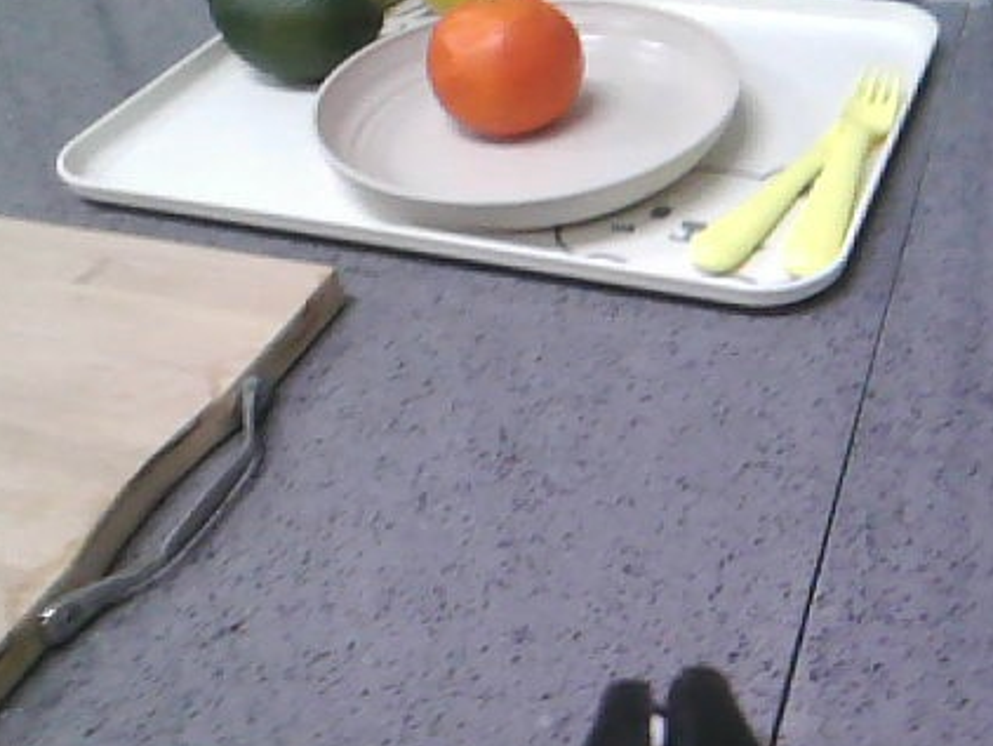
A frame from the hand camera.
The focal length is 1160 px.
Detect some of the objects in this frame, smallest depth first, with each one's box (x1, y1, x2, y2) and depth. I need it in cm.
1. yellow plastic fork: [784, 68, 904, 278]; 46.4 cm
2. light gray plate: [315, 2, 739, 228]; 58.9 cm

